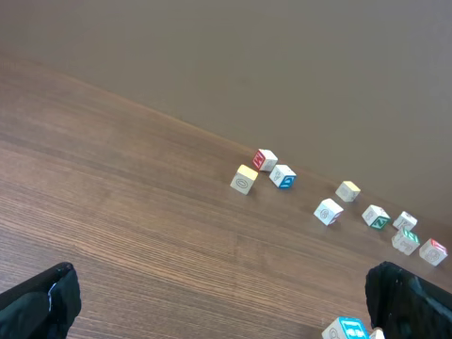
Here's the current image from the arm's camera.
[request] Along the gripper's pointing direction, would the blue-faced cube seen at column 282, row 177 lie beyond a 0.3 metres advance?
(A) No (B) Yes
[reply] (B)
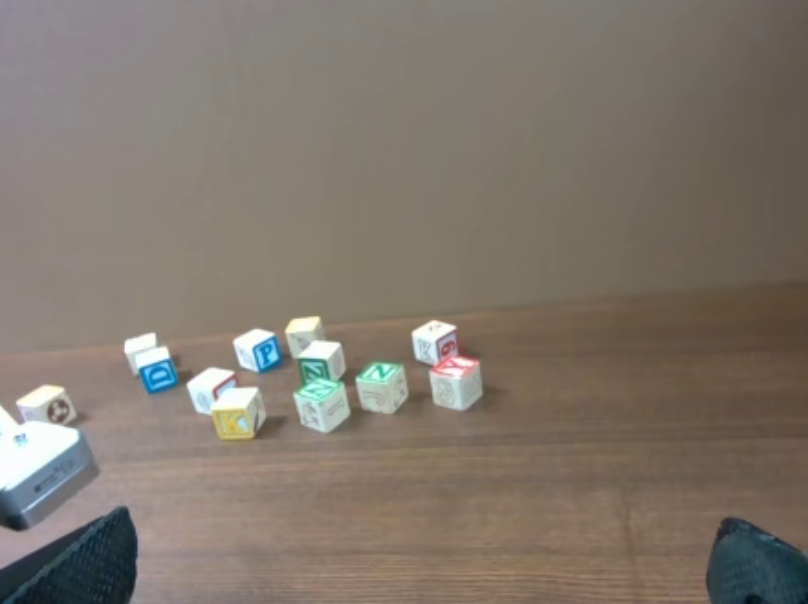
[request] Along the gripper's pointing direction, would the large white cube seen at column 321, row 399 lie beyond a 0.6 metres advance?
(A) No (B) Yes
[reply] (A)
